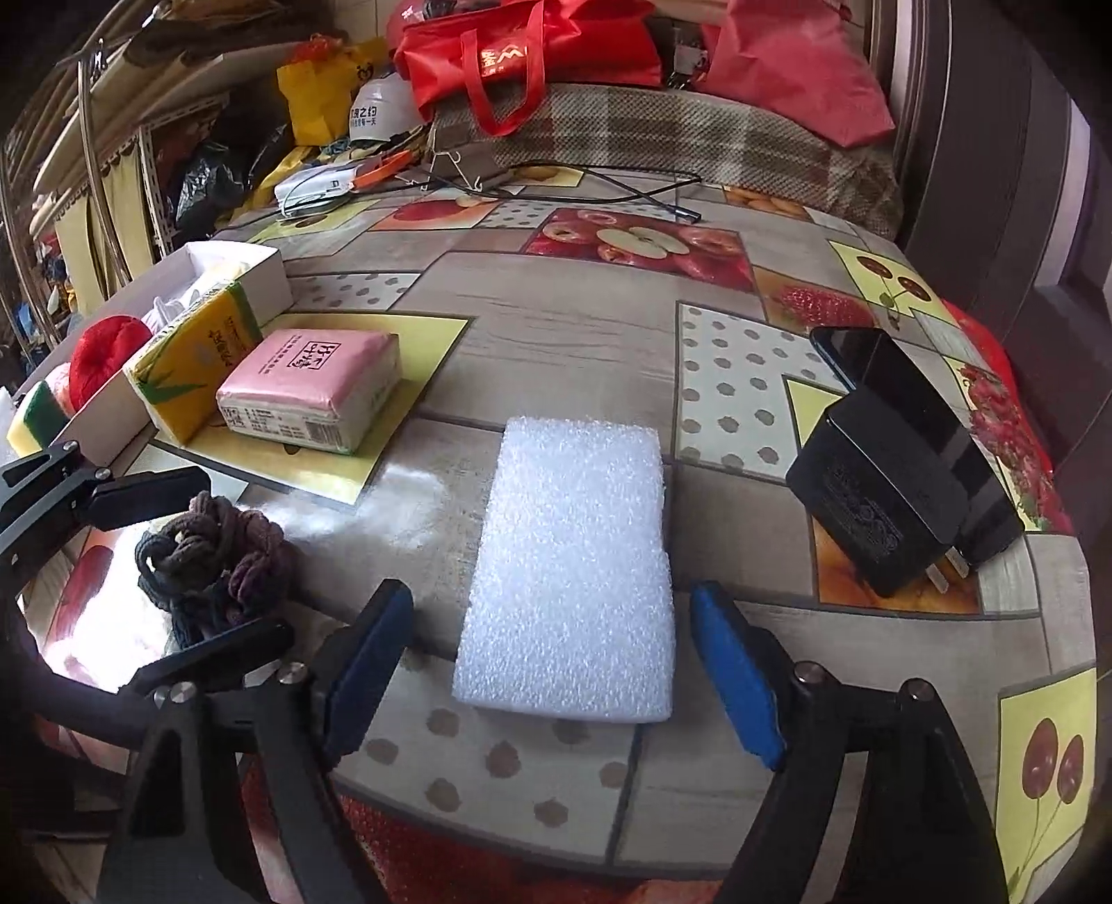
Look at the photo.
Q1. right or left: where does the phone near x=862, y=356 have to go to get to the yellow packet near x=226, y=340? Return JSON.
A1. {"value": "left"}

Q2. Direction check: does moving the white foam block near x=569, y=626 to the yellow packet near x=226, y=340 mean going left or right in the image? Return JSON.
A2. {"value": "left"}

Q3. vertically in the picture, does the white foam block near x=569, y=626 go down or up to reach the phone near x=862, y=356? Return JSON.
A3. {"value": "up"}

Q4. Based on the image, is the white foam block near x=569, y=626 more than 3 cm across? Return JSON.
A4. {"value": true}

Q5. The white foam block near x=569, y=626 is the goal: which vertical direction on screen gets the yellow packet near x=226, y=340 there? Return JSON.
A5. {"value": "down"}

Q6. In terms of distance from the camera, is the white foam block near x=569, y=626 closer or farther than the yellow packet near x=226, y=340? Return JSON.
A6. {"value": "closer"}

Q7. does moving the phone near x=862, y=356 to the white foam block near x=569, y=626 mean bringing it closer to the camera or farther from the camera? Return JSON.
A7. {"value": "closer"}

